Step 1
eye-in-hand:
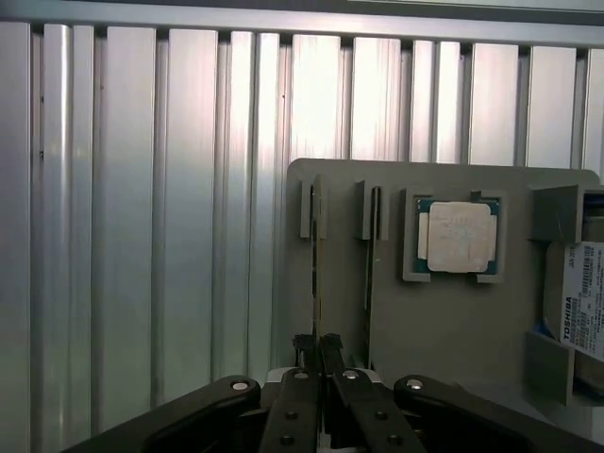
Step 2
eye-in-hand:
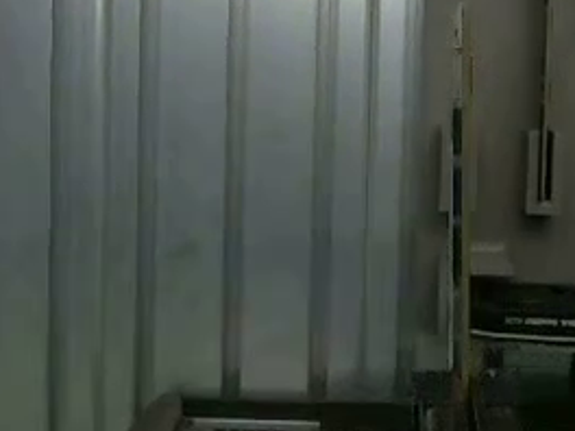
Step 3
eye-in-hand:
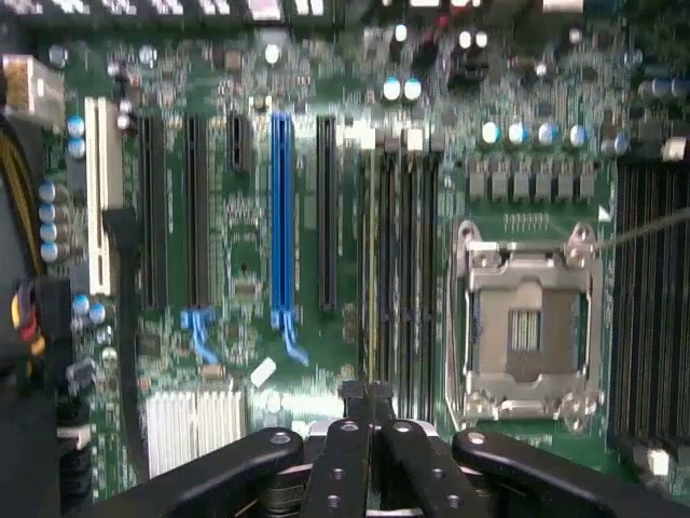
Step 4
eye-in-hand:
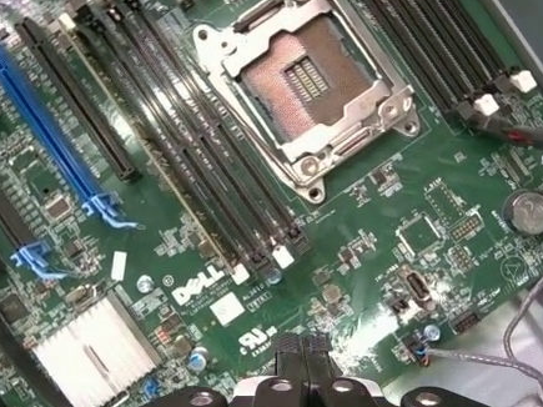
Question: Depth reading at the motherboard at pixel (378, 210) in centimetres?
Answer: 23.8

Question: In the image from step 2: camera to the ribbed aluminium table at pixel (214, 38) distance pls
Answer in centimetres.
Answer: 38.9

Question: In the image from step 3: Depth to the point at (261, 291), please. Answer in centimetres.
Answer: 20.5

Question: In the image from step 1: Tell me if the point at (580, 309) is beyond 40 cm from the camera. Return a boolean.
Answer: False

